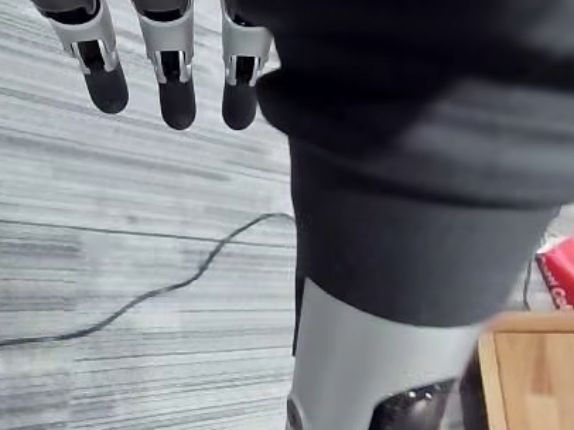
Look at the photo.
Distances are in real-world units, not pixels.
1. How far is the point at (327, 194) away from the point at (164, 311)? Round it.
Roughly 62 centimeters.
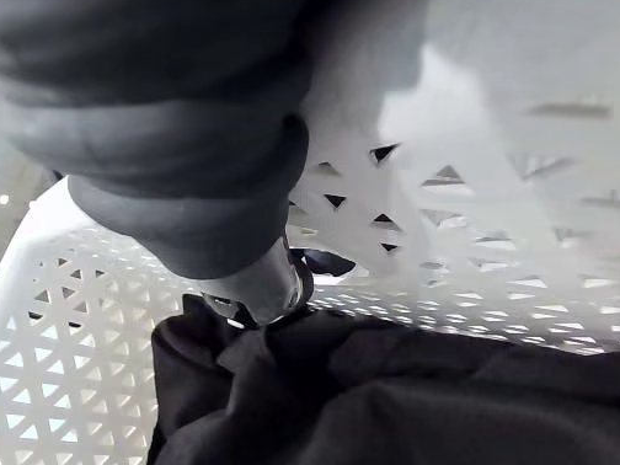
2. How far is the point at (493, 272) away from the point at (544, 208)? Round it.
Roughly 3 centimeters.
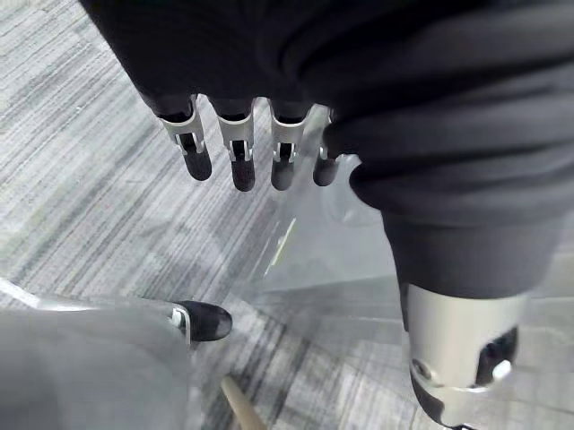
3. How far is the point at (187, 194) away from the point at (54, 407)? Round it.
Roughly 49 centimeters.
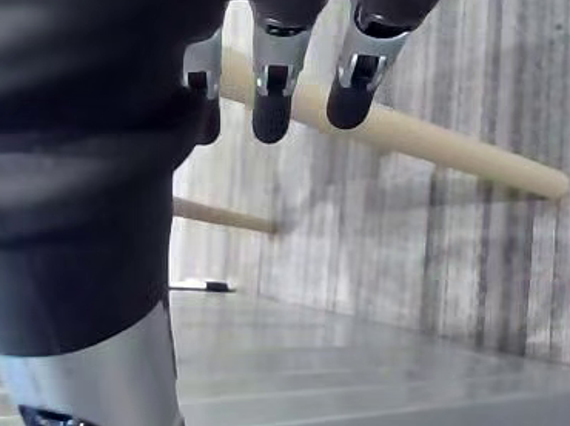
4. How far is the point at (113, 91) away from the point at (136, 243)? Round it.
Roughly 2 centimeters.
